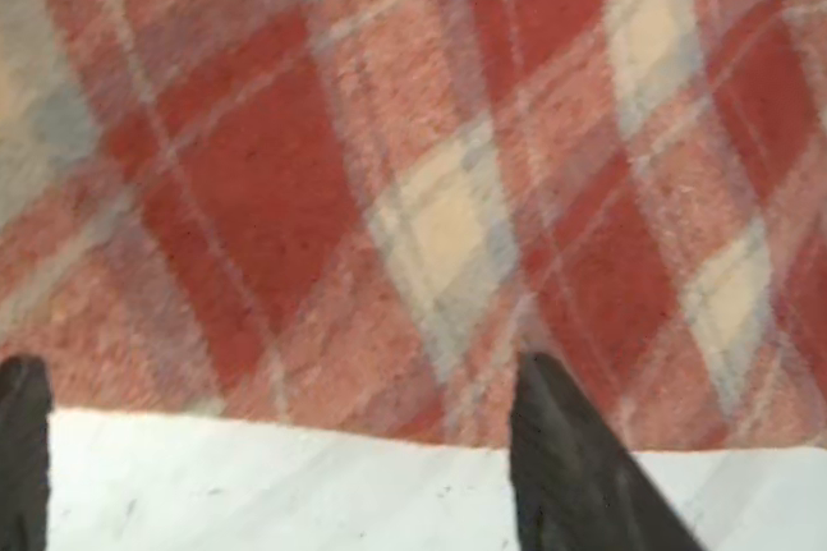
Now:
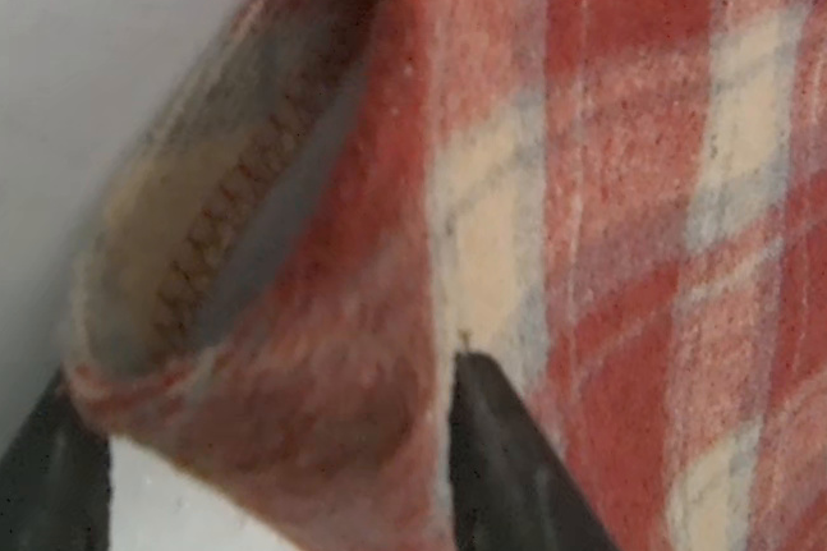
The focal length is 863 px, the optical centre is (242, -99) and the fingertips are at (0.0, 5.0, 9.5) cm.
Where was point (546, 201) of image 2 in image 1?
[51, 7]
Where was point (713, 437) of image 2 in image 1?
[428, 146]
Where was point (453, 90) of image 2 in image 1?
out of view
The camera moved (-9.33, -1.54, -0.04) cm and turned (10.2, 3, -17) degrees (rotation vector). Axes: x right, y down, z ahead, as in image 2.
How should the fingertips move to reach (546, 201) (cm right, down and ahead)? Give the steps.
Match in image 1: (51, 7)
Lens distortion: small
Without the rotation = (51, 7) rotated by (-10.2, -3, 17) degrees = (-51, 97)
Disparity in x = -51 - 546 = -597 px
Pixels from centre = -51 - 242 = -293 px
Depth = (focal length * move right - pixels from centre * move ahead) / disparity = (863 * (-9.33) - (-293) * (-0.04)) / (-597) = (-8051.79 - 11.72) / (-597) = -8063.51 / (-597) = 13.5 cm
Right of the camera: about 4.7 cm
Down from the camera: about 4.4 cm
Offset = (right, down, depth) - fingertips = (4.7, 4.4, 13.5) - (0.0, 5.0, 9.5) = (4.7, -0.6, 4.0) cm
Between the fingers? no
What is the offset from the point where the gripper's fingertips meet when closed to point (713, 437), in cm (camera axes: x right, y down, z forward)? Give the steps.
Match in image 1: (428, 146)
Lens distortion: small
Without the rotation = (428, 146) rotated by (-10.2, -3, 17) degrees = (285, 359)
Disparity in x = 285 - 713 = -428 px
Pixels from centre = 285 - 242 = 43 px
Depth = (focal length * move right - pixels from centre * move ahead) / disparity = (863 * (-9.33) - 43 * (-0.04)) / (-428) = (-8051.79 - (-1.72)) / (-428) = -8050.07 / (-428) = 18.8 cm
Right of the camera: about 10.3 cm
Down from the camera: about 11.0 cm
Offset = (right, down, depth) - fingertips = (10.3, 11.0, 18.8) - (0.0, 5.0, 9.5) = (10.3, 6.0, 9.3) cm
Between the fingers? no
